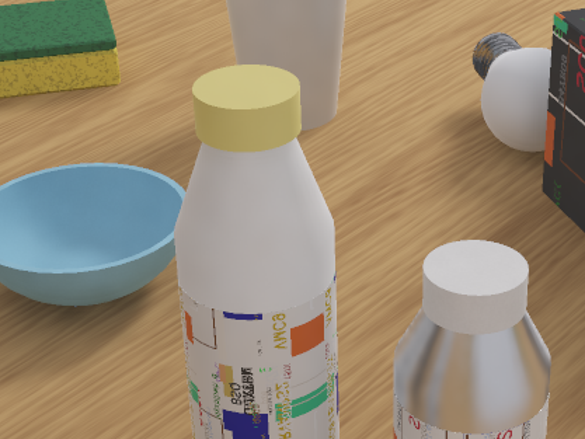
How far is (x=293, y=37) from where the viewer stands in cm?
67.4

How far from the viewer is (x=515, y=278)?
388mm

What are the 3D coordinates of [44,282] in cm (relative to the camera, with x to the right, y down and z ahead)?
(-9.5, 2.4, 54.1)

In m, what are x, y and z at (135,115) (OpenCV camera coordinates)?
(-0.081, -0.053, 0.727)

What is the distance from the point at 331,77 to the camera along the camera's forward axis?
70.0 centimetres

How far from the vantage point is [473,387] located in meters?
0.39

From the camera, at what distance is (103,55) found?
2.452ft

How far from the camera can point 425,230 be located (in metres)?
0.61

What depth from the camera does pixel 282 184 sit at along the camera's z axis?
39.3 centimetres

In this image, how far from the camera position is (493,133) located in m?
0.70

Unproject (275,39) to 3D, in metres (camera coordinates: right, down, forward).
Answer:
(-0.008, -0.086, 0.676)

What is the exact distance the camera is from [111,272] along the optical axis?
54.2 cm
